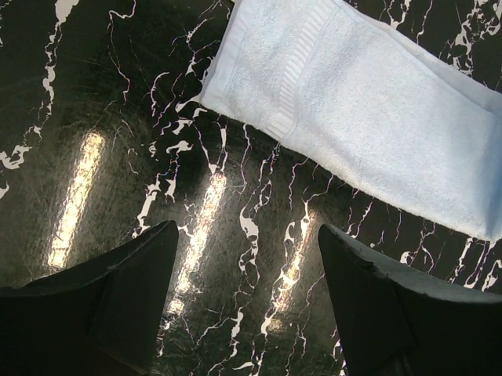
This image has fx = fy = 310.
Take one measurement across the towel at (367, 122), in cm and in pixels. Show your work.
Actual span ≈ 17.0 cm
Endpoints: (338, 176), (411, 41)
Span in the image = sqrt((411 - 338)^2 + (176 - 41)^2) = 153 px
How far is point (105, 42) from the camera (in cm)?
24.5
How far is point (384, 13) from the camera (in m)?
0.319
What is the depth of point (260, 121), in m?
0.271
